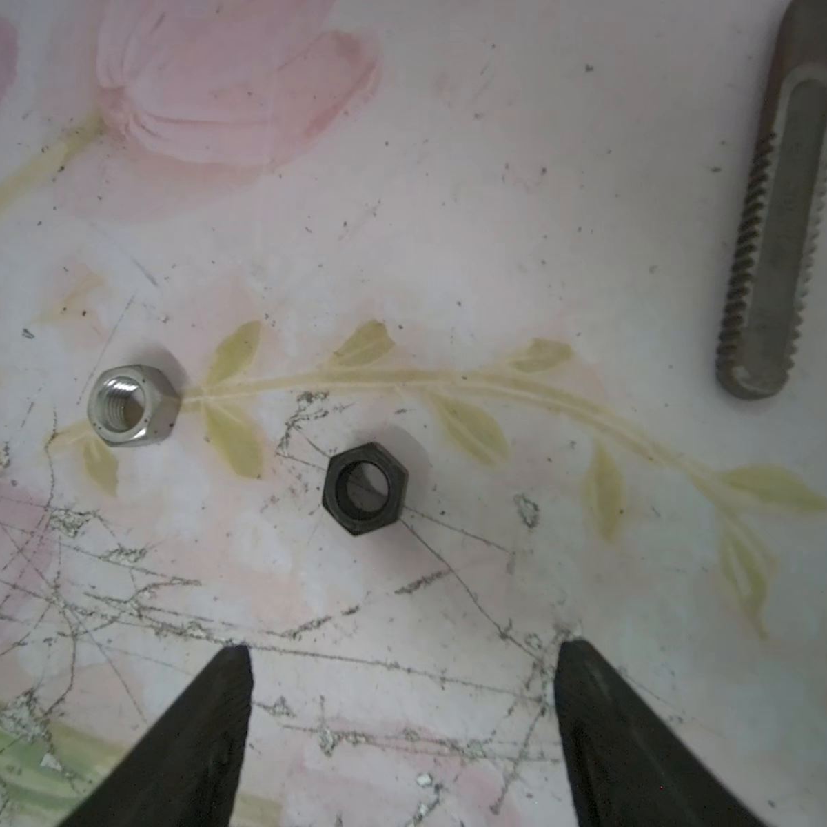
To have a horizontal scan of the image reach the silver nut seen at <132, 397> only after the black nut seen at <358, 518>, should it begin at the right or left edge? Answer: right
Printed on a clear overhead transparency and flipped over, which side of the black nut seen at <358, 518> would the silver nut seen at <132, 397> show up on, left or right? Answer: right
